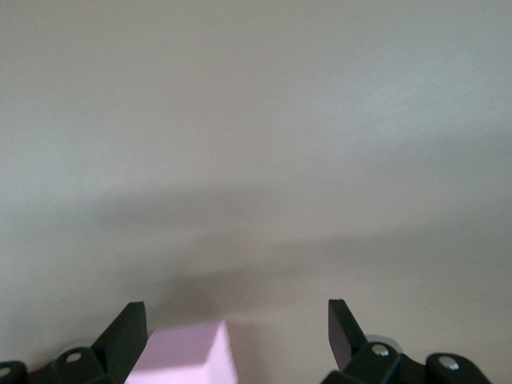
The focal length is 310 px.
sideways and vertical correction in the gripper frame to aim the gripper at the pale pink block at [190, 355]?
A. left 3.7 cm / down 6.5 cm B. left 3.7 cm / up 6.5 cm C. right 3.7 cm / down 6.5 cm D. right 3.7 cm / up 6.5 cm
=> A.
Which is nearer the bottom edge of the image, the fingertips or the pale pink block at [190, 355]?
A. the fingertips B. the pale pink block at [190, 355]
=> B.
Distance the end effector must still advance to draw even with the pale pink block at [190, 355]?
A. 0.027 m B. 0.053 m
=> B.
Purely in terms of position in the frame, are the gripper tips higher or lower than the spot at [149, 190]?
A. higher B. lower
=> B.
